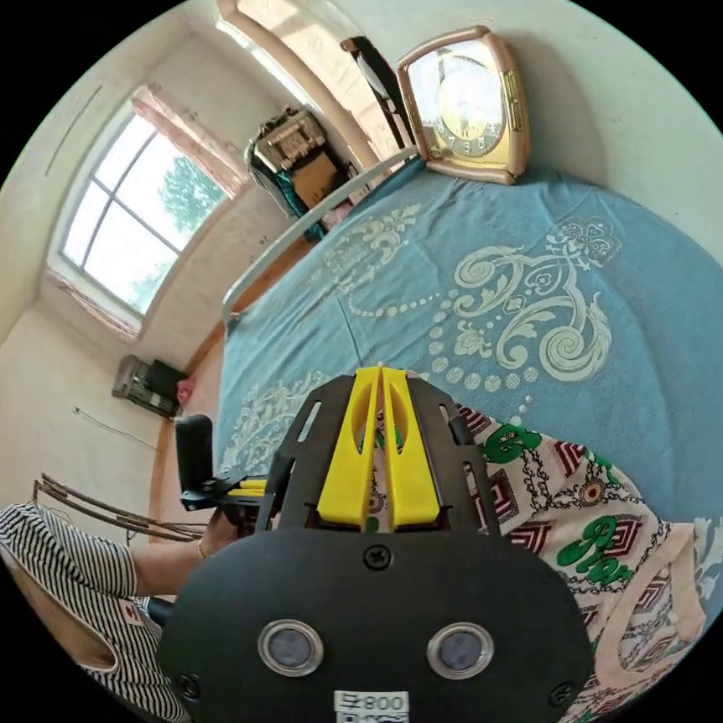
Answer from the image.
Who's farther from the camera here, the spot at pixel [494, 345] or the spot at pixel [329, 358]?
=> The spot at pixel [329, 358].
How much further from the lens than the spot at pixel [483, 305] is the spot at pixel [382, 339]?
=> ~8.2cm.
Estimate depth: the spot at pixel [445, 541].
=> ~4.3cm.
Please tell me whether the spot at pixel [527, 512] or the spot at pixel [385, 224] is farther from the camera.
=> The spot at pixel [385, 224].
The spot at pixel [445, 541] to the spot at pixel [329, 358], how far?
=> ~40.7cm.
